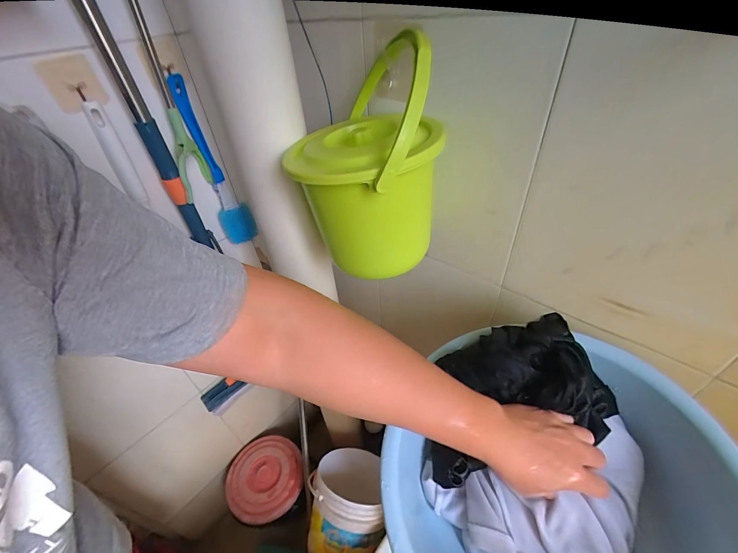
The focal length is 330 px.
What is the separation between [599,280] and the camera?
397mm

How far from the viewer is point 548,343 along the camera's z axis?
0.393 metres

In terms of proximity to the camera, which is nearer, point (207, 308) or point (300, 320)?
point (207, 308)

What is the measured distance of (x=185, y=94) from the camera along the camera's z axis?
52.9cm

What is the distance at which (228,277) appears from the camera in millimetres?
245

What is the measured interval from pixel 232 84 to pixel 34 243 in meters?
0.315

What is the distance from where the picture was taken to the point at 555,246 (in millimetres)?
416

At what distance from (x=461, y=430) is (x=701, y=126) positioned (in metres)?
0.357

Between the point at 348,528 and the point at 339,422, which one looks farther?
the point at 339,422

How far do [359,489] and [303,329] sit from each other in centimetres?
77.8

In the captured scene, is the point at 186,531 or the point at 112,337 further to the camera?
the point at 186,531

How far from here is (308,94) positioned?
2.247 ft

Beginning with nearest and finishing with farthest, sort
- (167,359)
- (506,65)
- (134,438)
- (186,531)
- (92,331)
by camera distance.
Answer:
1. (92,331)
2. (167,359)
3. (506,65)
4. (134,438)
5. (186,531)

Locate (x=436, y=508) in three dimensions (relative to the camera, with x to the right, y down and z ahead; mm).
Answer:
(84, 291, 409)

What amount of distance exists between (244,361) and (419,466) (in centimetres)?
30.5

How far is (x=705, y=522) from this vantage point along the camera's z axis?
0.330 metres

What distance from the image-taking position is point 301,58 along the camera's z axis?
562mm

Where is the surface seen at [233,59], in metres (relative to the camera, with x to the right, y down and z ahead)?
(-0.154, -0.248, 0.374)

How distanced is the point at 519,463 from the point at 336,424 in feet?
2.398

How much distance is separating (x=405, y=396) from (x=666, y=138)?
0.352m

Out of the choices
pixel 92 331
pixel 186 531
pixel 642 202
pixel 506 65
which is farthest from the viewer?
pixel 186 531

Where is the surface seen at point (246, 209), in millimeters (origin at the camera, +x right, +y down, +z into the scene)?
(-241, -133, 645)

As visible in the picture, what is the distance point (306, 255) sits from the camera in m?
0.581
